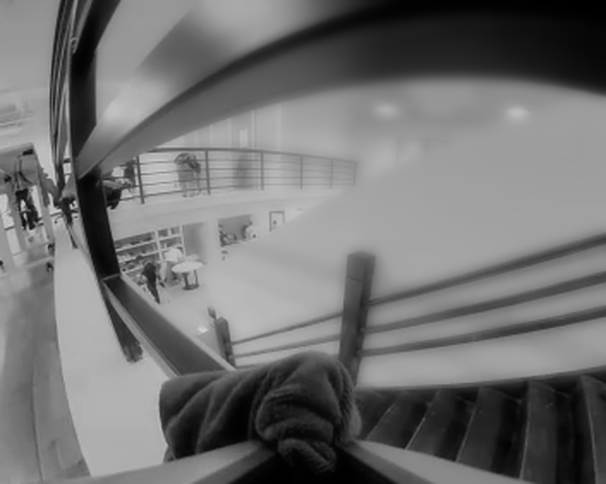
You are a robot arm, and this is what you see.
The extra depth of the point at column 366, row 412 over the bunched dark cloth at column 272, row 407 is 1.30 m.
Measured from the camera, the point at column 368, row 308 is 1.69 m away.
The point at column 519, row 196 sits 1.04 m from the camera.
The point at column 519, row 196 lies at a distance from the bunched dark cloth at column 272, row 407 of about 1.45 m.
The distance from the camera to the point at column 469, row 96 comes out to 4.75 m.
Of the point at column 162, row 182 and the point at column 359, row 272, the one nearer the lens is the point at column 359, row 272.
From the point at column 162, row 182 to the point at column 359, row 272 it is 4.29 m.
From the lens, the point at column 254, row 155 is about 5.94 m away.
